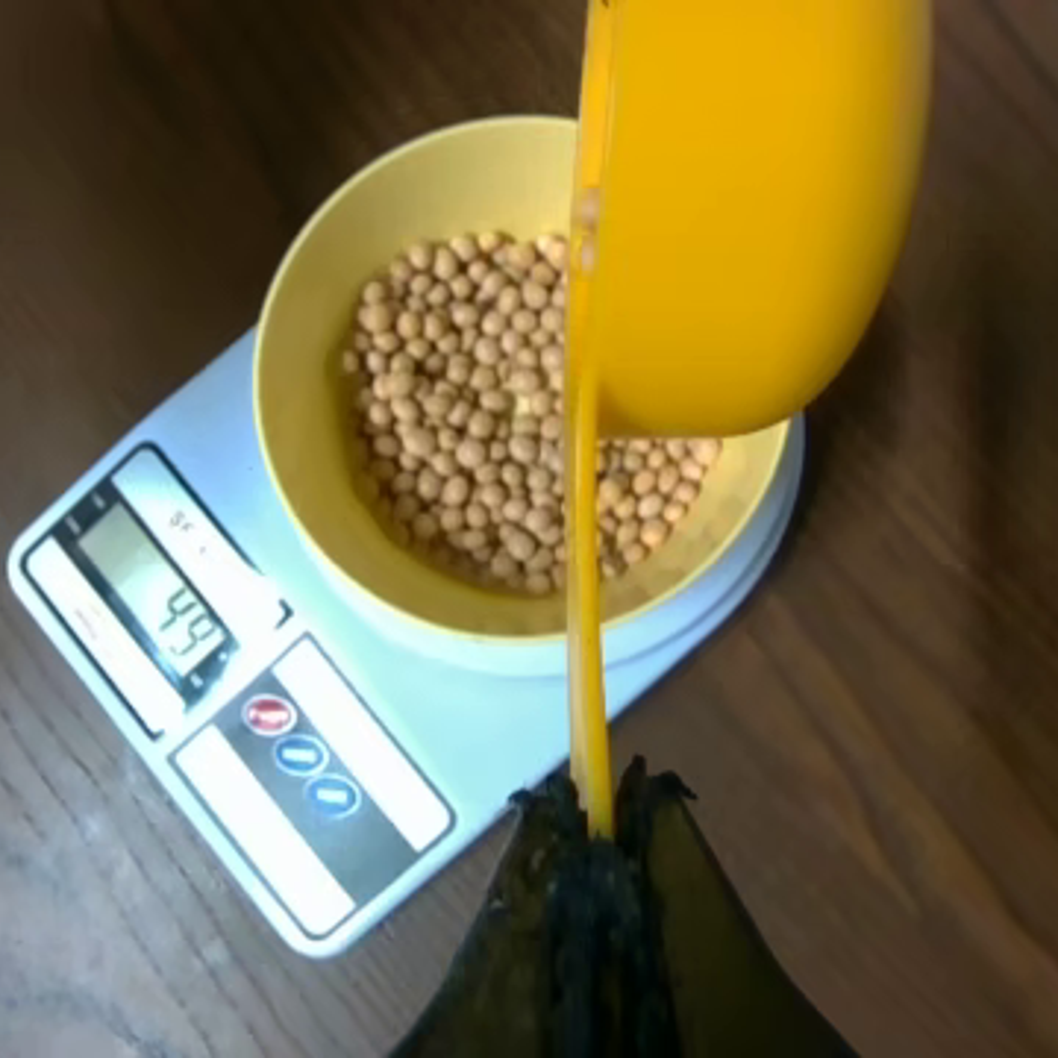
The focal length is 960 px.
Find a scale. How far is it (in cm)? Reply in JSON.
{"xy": [342, 745], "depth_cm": 26.3}
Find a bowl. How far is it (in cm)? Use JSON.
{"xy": [480, 174], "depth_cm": 22.9}
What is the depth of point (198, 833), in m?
0.28
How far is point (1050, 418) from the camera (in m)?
0.29
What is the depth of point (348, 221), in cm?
22.1
